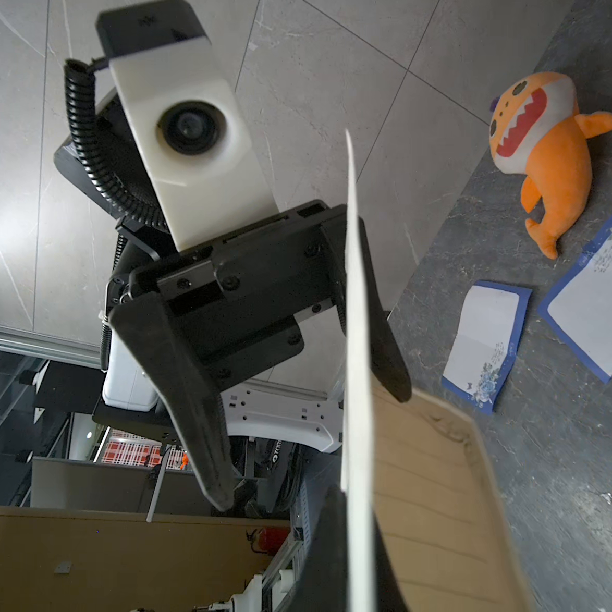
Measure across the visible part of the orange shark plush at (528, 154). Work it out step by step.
Physical size ≈ 14.2 cm
Opposite edges: (490, 139), (591, 180)
Size in pixels = √((591 − 490)² + (180 − 139)²) = 109 px
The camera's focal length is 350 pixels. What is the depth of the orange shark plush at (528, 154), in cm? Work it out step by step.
Depth = focal length × physical size / size in pixels = 350 × 14.2 / 109 = 45.6 cm
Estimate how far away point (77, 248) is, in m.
0.631
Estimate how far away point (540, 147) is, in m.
0.431
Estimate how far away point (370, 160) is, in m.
0.670
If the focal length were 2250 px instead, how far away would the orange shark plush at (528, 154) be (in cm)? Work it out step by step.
Depth = focal length × physical size / size in pixels = 2250 × 14.2 / 109 = 293.1 cm
